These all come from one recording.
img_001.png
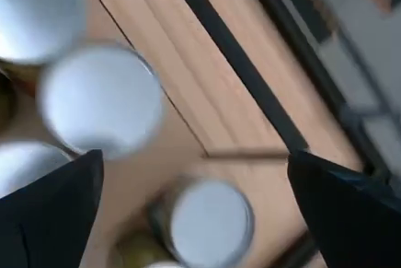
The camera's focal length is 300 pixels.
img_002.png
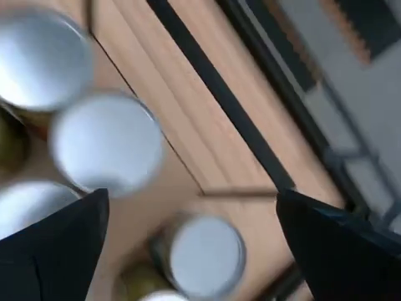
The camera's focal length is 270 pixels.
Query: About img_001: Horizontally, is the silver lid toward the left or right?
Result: left
